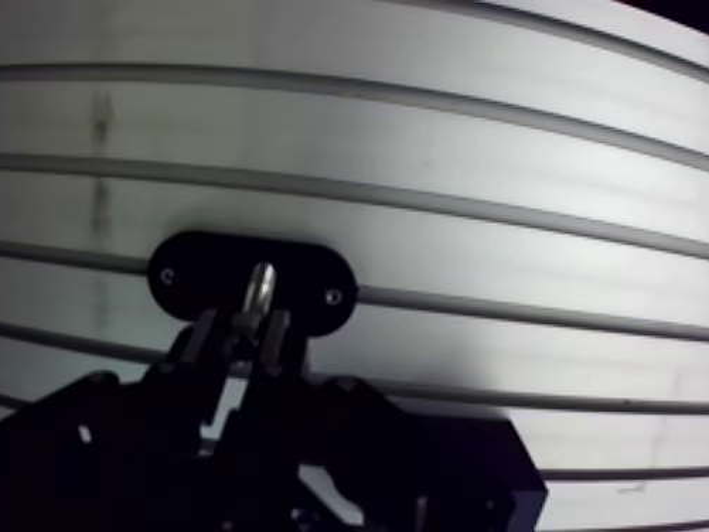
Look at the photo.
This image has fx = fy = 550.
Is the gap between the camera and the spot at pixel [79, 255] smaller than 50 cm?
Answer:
yes
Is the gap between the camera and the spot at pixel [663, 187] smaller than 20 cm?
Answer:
no
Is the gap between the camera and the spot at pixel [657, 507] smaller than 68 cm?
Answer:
yes
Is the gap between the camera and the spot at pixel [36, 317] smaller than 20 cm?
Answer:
no
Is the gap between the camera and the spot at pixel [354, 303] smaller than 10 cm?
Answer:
no
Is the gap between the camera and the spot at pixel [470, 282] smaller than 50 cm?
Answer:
yes
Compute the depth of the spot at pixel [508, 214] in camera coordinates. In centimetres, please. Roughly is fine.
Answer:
27 cm
